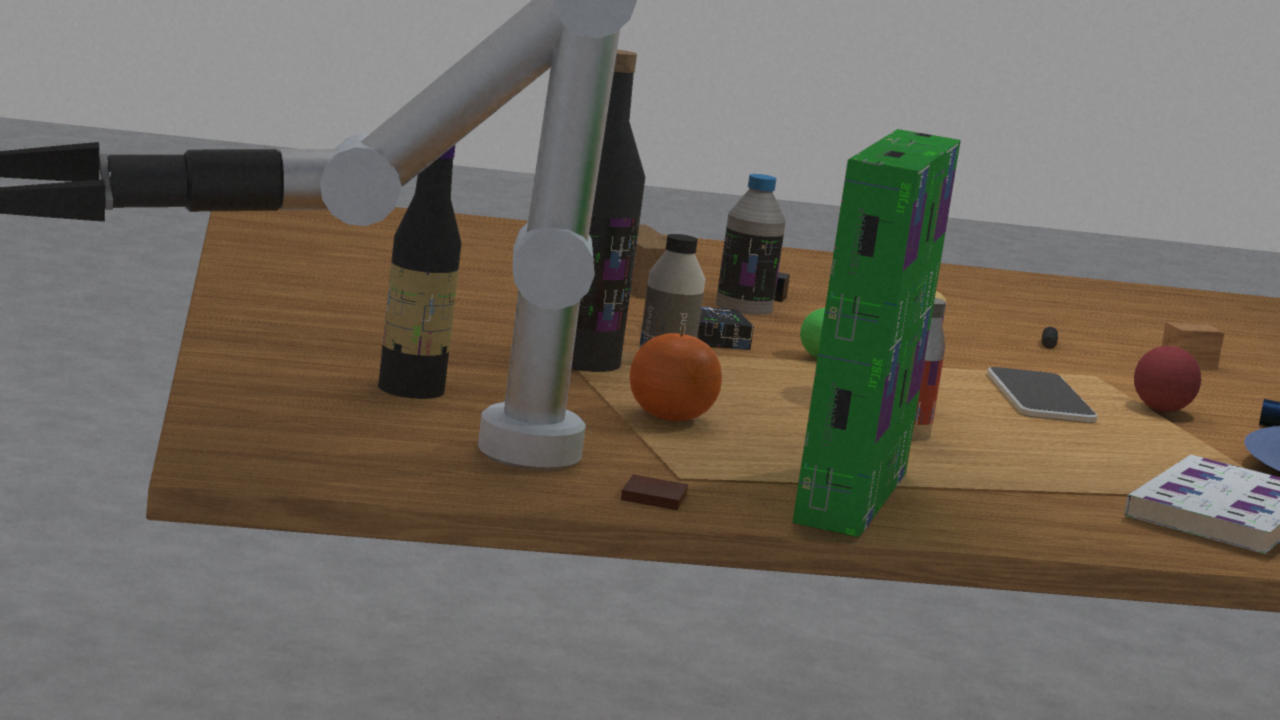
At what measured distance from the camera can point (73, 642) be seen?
3.113 meters

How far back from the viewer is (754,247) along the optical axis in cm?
262.8

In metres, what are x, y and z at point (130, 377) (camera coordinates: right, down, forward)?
(-0.904, 0.031, 4.312)

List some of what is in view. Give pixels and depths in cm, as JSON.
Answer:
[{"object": "phone", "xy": [1041, 395], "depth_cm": 242.0}, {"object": "box", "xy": [875, 329], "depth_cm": 188.4}]

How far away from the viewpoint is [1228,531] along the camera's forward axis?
2.038m

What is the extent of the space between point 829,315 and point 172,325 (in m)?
2.993

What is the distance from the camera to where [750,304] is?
8.676 feet

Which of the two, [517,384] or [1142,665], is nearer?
[517,384]

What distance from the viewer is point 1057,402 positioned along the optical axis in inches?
94.50

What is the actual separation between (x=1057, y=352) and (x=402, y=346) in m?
0.846

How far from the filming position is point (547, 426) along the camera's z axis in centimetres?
199.5

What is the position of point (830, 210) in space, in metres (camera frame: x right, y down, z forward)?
(0.536, -0.420, 6.832)

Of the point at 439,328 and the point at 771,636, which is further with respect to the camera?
the point at 771,636

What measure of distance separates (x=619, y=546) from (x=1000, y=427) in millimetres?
562

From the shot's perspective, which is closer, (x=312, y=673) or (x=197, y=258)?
(x=312, y=673)

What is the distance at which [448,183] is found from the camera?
2126 mm

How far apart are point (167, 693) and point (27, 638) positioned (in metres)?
0.235

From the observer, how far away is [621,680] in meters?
3.230
